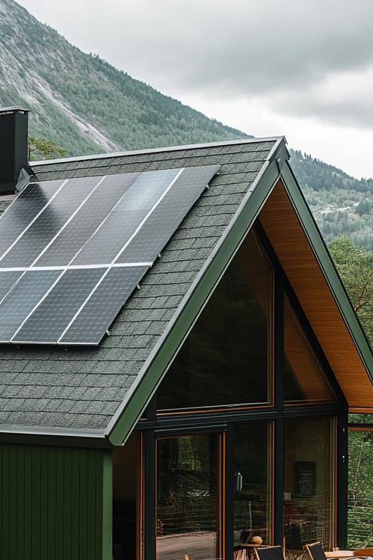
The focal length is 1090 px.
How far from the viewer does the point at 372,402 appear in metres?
15.5

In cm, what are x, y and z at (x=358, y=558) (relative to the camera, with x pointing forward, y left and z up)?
(1626, -259, -419)

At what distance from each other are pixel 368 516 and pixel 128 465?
594 inches

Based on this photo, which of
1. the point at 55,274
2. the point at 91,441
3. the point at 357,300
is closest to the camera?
the point at 91,441

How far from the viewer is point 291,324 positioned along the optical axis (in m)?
14.6

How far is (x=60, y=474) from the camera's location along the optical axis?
417 inches

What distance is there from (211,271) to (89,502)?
2.82 metres

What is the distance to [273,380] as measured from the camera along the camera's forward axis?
14.2 m

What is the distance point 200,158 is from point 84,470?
4.72 m

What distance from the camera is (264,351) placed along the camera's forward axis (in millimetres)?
14063

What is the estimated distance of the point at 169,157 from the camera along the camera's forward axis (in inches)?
547

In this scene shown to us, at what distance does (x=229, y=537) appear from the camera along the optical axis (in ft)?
42.2

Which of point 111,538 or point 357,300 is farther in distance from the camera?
point 357,300

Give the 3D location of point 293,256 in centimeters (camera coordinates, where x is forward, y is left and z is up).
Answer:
(1396, -136, 29)

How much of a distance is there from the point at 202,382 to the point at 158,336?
1.97 meters

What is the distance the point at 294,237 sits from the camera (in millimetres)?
13665

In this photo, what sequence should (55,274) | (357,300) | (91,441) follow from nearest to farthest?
(91,441) < (55,274) < (357,300)

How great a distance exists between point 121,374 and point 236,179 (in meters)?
3.14

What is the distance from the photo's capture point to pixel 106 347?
11.2 m

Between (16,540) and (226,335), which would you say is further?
(226,335)

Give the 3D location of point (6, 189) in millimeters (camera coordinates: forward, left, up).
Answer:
(14914, 2467, 1237)

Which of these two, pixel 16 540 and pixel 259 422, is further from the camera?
pixel 259 422

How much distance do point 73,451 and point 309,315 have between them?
17.0 ft
